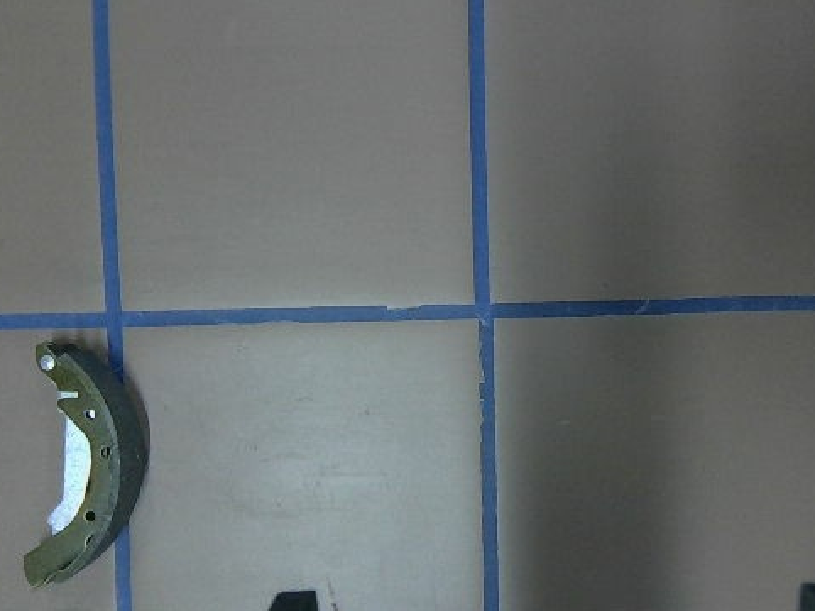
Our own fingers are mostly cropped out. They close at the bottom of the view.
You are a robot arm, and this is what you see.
How much reach is still needed along the approach axis to get level with the brake shoe at (90, 464)? No need to be exact.
=> 33 centimetres
Is the brake shoe at (90, 464) sitting left or right of the fingertips?
=> left
